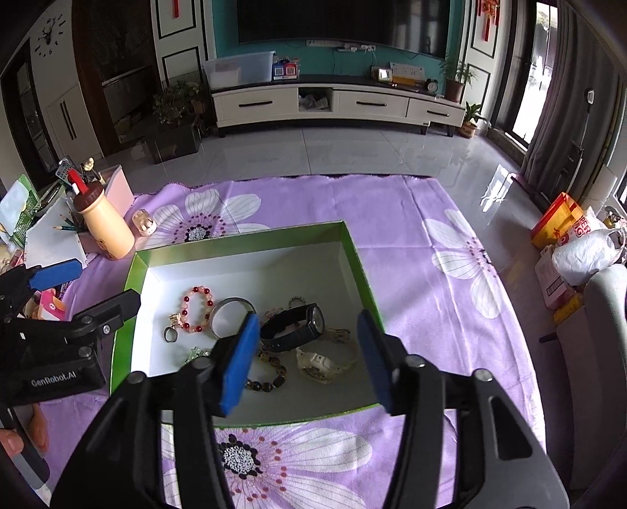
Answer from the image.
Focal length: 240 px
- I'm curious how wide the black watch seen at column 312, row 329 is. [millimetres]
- 69 mm
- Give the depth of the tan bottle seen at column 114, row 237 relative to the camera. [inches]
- 12.4 in
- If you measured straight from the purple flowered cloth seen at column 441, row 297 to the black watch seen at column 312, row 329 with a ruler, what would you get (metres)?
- 0.195 m
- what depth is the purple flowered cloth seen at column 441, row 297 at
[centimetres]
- 29.9 cm
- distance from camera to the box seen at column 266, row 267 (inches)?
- 12.8 in
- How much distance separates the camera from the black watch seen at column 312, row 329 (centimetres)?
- 22.8 cm
